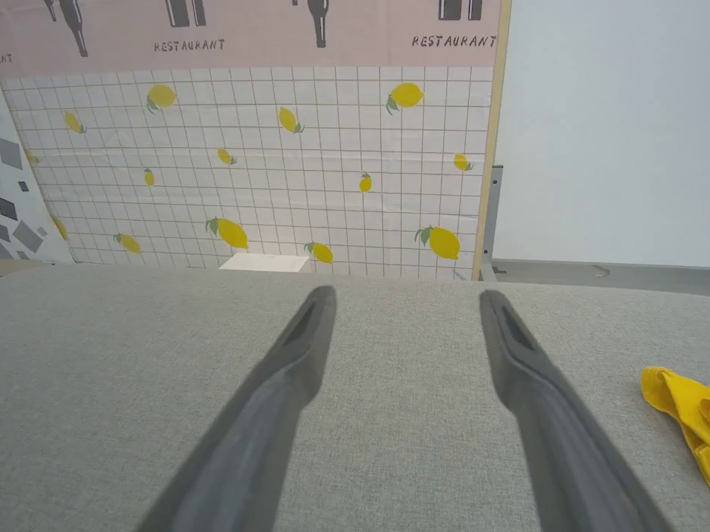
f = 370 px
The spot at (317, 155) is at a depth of 91.7 centimeters.
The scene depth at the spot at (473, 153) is 83.1 centimeters.
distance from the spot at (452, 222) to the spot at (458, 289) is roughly 50.9 centimeters
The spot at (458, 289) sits 44.1 centimeters from the camera.
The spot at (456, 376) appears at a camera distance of 29.9 centimeters.
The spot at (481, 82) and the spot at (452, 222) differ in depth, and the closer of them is the spot at (481, 82).
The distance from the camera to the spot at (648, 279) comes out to 104.5 centimeters.
